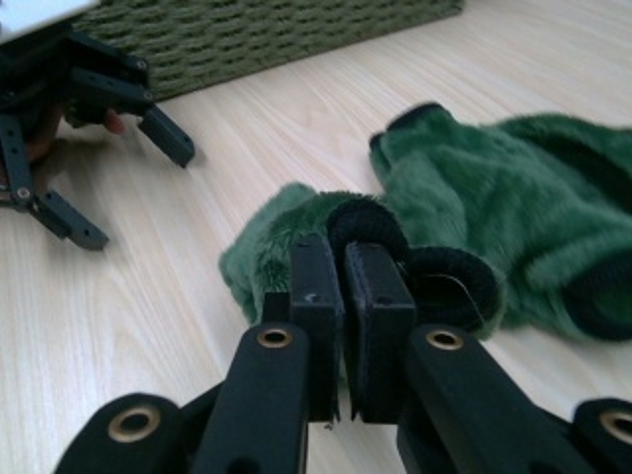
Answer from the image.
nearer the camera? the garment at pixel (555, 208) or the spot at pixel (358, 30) The garment at pixel (555, 208).
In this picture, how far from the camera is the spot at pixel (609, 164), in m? 0.236 m.
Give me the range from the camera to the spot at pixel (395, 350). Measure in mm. 75 mm.
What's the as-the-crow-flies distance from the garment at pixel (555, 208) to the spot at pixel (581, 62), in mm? 234 mm.
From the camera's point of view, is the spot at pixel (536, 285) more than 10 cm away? Yes.
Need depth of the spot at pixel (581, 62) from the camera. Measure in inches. 14.2 in.
